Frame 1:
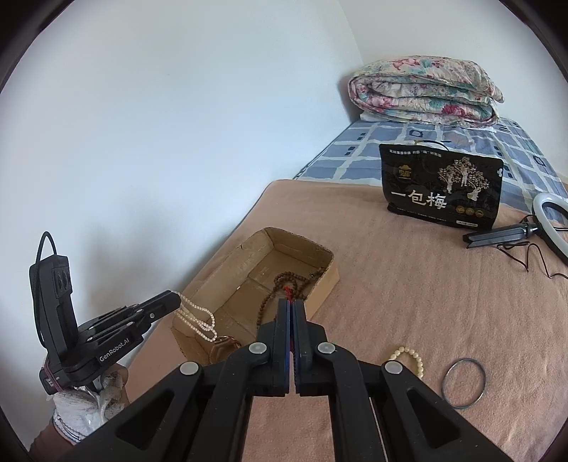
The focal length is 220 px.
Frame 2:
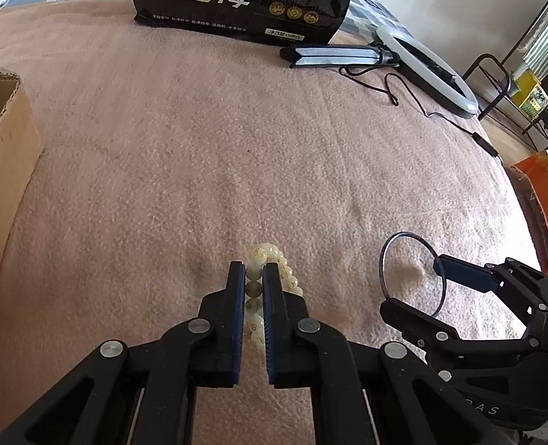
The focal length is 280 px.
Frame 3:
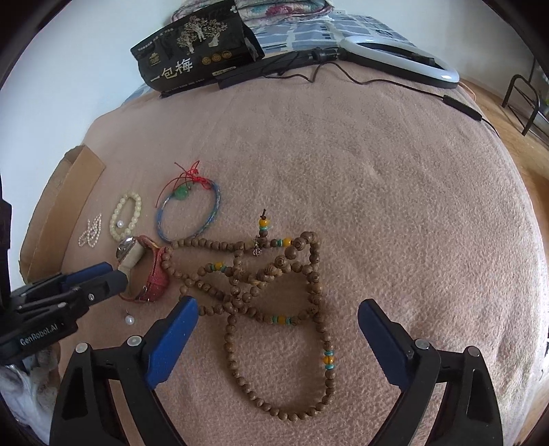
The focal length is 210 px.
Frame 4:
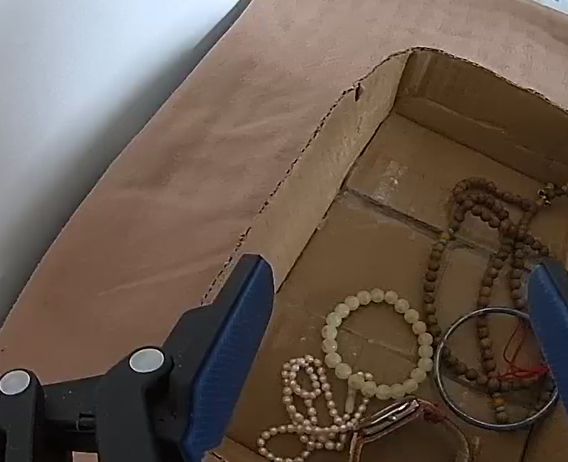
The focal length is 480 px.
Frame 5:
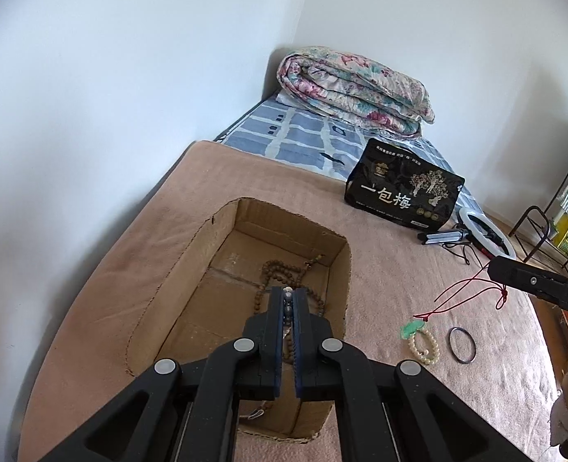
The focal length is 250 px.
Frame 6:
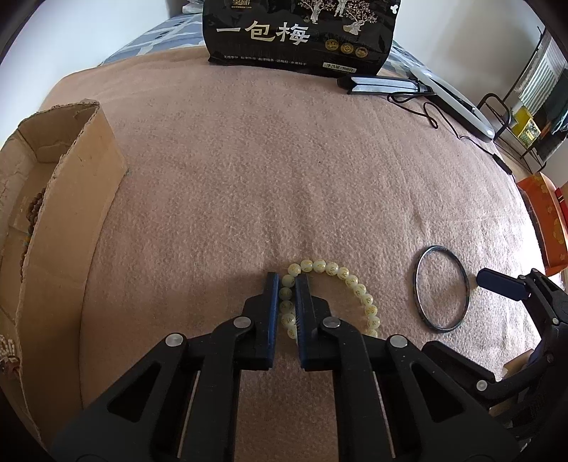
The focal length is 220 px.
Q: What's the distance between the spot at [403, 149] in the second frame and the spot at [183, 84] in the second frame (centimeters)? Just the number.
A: 23.1
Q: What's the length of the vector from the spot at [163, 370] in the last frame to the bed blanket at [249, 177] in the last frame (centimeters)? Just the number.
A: 12.6
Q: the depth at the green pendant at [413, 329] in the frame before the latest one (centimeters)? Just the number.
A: 31.8
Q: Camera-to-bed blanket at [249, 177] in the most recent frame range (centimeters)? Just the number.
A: 14.8
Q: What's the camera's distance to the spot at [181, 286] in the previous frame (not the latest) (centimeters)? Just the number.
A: 25.0
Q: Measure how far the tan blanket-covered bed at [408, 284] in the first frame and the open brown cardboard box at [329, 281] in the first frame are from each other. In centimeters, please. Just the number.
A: 12.9
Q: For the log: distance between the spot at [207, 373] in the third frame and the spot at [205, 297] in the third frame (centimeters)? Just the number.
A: 5.7
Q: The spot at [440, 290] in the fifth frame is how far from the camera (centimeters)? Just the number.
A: 39.0
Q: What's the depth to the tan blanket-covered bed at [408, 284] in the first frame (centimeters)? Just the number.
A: 30.0
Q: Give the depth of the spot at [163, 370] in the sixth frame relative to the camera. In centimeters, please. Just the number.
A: 5.0
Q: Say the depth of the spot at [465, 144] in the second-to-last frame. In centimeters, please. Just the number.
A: 139.0
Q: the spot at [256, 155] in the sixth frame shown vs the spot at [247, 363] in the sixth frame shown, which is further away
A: spot at [256, 155] in the sixth frame shown
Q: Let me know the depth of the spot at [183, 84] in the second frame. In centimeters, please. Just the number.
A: 21.0
